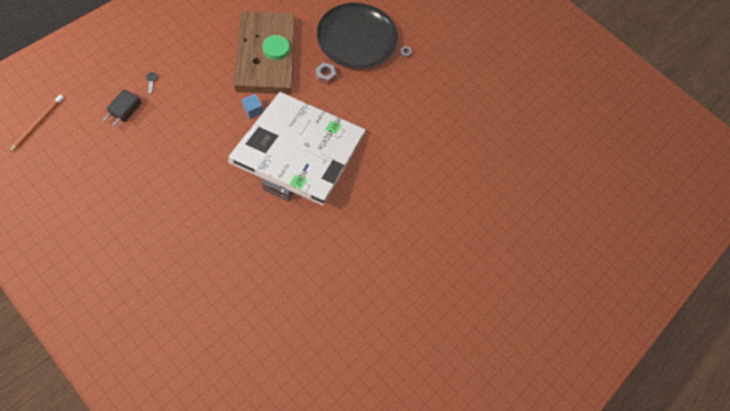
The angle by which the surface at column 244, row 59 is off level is 0°.
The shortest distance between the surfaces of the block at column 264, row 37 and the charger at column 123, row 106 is 15.6 cm.
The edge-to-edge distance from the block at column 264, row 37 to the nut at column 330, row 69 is 4.2 cm.
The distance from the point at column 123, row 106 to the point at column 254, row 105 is 21.2 cm.
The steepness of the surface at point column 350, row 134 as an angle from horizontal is 13°.
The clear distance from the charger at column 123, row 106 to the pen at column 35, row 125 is 8.2 cm.
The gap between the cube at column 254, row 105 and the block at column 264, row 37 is 2.0 cm.
